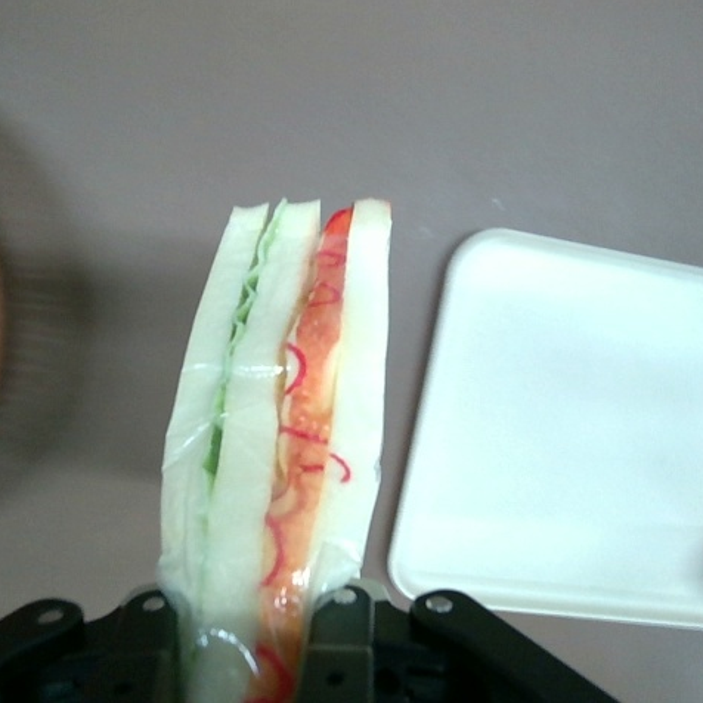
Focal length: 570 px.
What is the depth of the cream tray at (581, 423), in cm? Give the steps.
True size ≈ 27.2 cm
Edges: (591, 619), (652, 261)
Size in the image = √((652 - 591)² + (619 - 261)²) = 363 px
Depth = focal length · true size / size in the image = 570 · 27.2 / 363 = 42.7 cm
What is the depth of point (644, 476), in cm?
42.0
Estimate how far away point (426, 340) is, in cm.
38.4
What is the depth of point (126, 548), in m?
0.386
